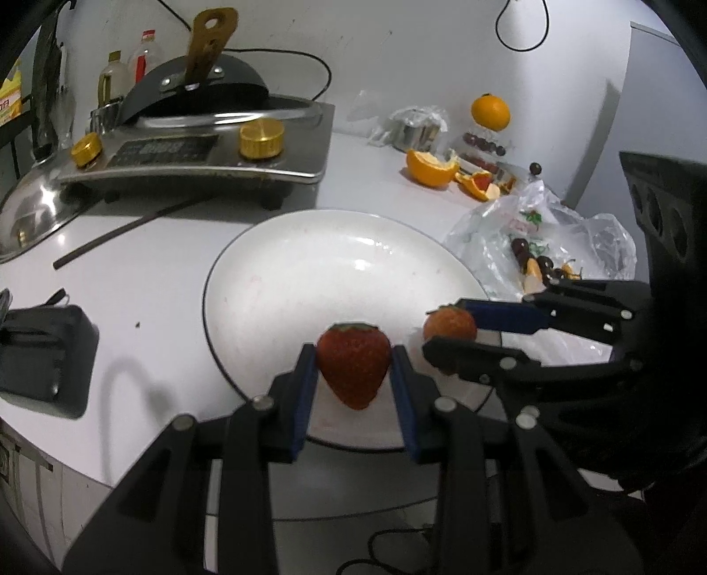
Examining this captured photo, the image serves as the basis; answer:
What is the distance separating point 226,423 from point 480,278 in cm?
22.2

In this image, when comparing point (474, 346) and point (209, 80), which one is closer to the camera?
point (474, 346)

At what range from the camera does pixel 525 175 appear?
0.44m

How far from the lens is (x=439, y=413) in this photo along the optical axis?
71 mm

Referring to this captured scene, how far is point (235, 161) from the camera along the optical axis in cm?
19.1

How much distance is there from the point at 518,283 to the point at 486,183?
10.67 inches

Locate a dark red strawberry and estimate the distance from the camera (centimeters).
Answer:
(354,363), 10.5 centimeters

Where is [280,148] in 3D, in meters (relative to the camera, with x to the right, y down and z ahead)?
(-0.058, -0.111, 0.195)

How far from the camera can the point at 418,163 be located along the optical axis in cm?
38.1

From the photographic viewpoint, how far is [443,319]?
0.455ft

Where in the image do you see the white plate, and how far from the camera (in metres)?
(309,266), 0.201 metres

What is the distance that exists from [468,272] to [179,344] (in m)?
0.21

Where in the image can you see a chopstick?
(110,236)

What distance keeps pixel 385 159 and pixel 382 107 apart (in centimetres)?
21.1

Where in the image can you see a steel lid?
(31,217)

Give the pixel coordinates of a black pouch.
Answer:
[40, 358]

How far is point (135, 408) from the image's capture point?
10.2 centimetres

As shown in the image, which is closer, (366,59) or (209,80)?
(209,80)

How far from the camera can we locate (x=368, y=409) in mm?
129

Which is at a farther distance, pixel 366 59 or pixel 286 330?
pixel 366 59

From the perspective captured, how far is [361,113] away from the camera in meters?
0.57

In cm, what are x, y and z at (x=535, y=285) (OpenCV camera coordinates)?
(18.5, 0.0, 22.7)

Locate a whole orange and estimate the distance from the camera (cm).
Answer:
(489, 112), 45.4 cm
